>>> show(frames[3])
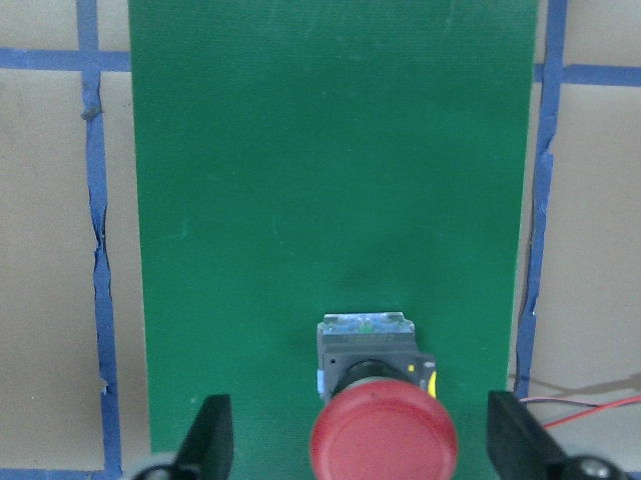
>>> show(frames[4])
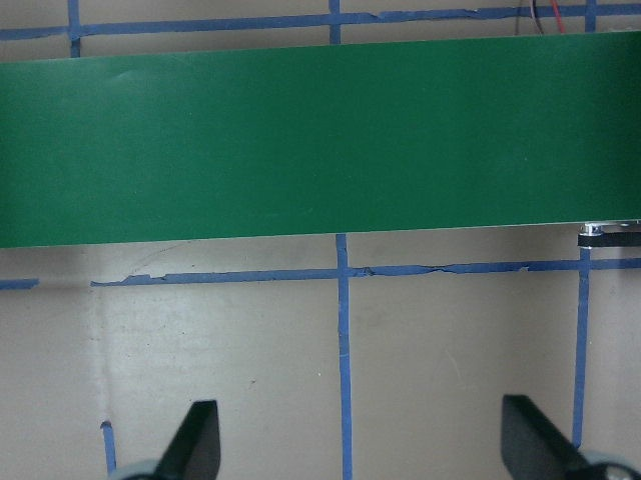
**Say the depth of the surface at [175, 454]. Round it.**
11 cm

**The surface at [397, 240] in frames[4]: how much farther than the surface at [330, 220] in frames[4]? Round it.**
7 cm

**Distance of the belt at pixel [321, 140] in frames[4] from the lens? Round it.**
38 cm

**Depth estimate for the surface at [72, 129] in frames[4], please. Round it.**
38 cm

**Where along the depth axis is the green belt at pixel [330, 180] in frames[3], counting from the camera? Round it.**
18 cm

